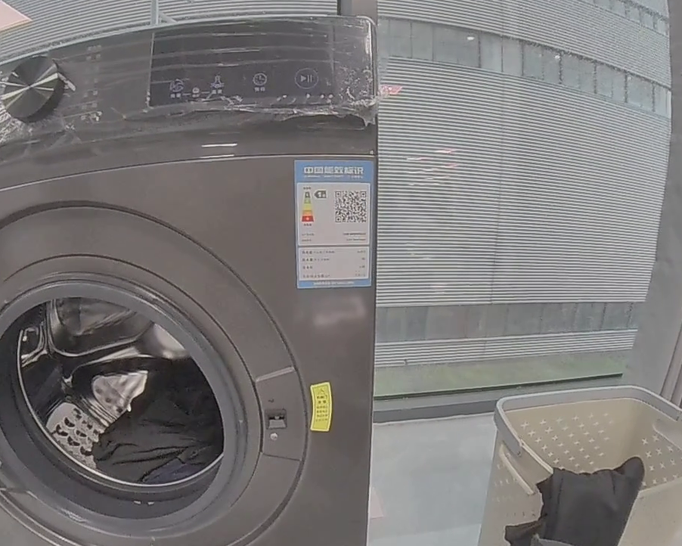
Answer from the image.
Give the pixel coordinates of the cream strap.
Can't see any cream strap
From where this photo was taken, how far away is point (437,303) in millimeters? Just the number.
1206
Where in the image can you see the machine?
(216,167)
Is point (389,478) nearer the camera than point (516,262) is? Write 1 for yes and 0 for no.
1
